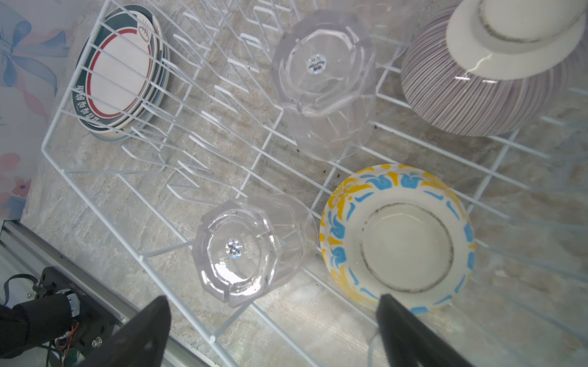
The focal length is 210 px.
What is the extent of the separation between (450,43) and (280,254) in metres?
0.18

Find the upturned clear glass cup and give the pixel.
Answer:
(249,250)

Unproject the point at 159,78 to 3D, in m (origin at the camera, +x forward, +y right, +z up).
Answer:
(0.305, -0.203, 0.148)

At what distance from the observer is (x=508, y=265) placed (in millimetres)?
197

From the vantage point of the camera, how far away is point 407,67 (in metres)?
0.20

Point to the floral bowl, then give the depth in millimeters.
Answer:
(397, 239), 146 millimeters

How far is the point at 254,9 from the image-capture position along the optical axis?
0.29 metres

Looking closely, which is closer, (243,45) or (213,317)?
(213,317)

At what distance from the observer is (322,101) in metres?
0.14

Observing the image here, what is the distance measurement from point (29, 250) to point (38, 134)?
0.25 meters

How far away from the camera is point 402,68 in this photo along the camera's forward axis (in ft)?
0.68

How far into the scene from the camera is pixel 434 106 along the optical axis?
0.18 meters

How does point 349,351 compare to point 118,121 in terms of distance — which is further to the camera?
point 118,121

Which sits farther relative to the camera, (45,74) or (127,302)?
(45,74)

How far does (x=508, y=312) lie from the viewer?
7.62 inches

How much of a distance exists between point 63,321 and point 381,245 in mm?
470

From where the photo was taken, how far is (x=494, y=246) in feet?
0.66

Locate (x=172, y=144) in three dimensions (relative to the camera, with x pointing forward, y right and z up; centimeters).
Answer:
(31.4, -18.8, 5.7)

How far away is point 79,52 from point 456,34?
641 millimetres
